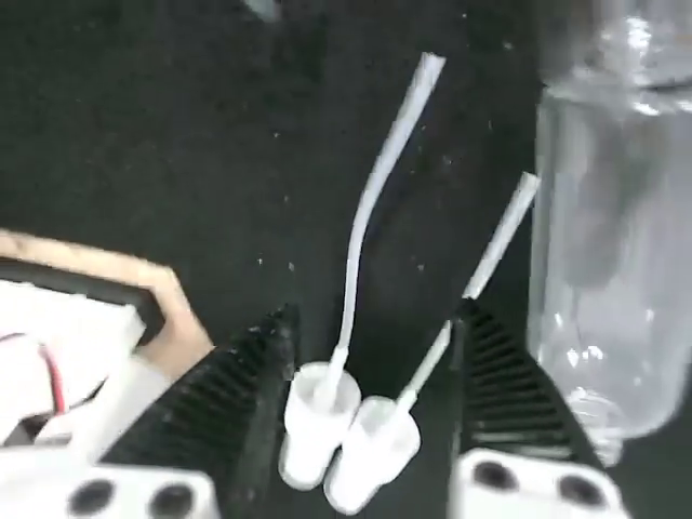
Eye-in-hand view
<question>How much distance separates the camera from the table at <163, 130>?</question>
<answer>13.6 cm</answer>
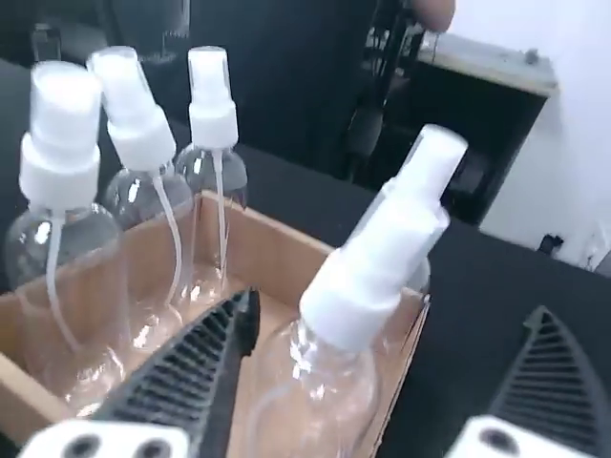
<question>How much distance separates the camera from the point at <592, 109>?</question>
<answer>125.2 cm</answer>
